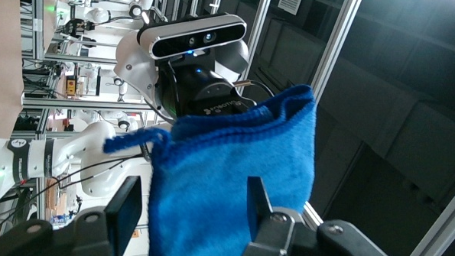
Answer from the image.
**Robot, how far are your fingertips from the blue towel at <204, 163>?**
2.4 centimeters

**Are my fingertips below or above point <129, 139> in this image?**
below

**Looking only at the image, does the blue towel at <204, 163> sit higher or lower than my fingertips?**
higher

